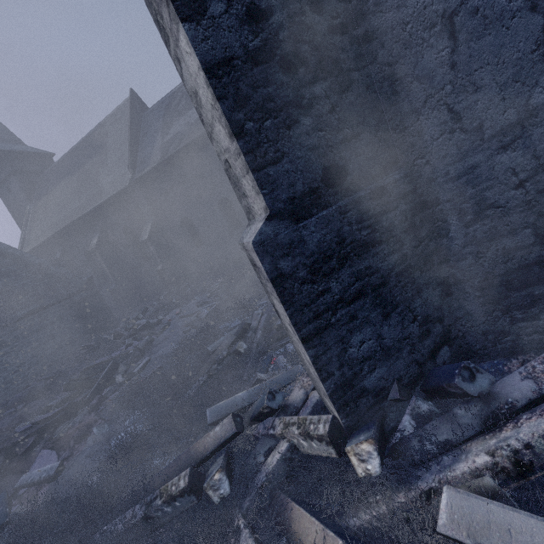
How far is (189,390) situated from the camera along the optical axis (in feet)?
14.8

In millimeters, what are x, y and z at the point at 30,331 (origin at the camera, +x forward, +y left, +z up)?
(11445, 10176, -2522)

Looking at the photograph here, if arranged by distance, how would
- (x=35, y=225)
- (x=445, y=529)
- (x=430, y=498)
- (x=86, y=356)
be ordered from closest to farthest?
(x=445, y=529)
(x=430, y=498)
(x=86, y=356)
(x=35, y=225)

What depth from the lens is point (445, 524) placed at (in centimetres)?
145

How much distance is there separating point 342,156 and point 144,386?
18.4 feet

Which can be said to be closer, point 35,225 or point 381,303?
point 381,303

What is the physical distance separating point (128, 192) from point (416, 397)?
1813cm

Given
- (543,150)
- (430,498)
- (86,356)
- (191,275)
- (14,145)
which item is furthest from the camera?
(14,145)

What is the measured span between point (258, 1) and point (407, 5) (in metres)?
1.00

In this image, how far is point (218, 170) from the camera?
1461 centimetres

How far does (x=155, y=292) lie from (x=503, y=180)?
755 inches

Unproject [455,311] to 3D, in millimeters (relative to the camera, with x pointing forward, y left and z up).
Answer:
(2402, -1618, -349)

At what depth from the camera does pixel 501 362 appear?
7.79 ft

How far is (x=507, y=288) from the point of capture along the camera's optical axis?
7.29 ft

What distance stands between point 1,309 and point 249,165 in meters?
14.0

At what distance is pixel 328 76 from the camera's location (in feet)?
6.27

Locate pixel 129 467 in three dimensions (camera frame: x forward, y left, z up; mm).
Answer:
(3430, 1795, -2460)

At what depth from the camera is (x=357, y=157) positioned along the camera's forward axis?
6.71 feet

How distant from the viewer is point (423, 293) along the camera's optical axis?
2271 millimetres

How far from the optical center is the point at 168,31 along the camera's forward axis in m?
1.86

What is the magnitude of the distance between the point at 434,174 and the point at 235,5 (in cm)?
179

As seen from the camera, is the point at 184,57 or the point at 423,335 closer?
the point at 184,57

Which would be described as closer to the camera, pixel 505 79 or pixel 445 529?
pixel 445 529
